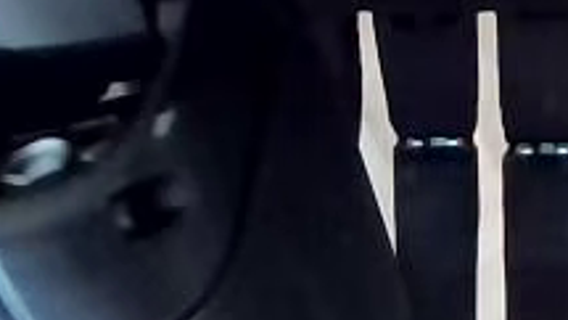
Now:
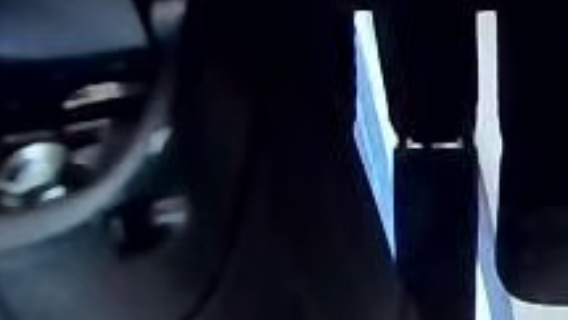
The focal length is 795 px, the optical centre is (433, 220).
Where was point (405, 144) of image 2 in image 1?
on the gripper
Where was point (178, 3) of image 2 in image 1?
on the gripper
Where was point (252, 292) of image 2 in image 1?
on the gripper
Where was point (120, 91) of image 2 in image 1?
on the gripper
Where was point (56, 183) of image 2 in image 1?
on the gripper
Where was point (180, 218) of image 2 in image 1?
on the gripper
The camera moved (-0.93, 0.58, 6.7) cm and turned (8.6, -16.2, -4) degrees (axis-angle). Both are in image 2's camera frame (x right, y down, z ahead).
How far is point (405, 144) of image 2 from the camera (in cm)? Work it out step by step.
Same point in image 1: it moves with the camera, so can't triangulate
Depth by eye: about 12.9 cm
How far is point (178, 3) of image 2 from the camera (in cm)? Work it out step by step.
Same point in image 1: it moves with the camera, so can't triangulate
Depth by eye: about 5.1 cm
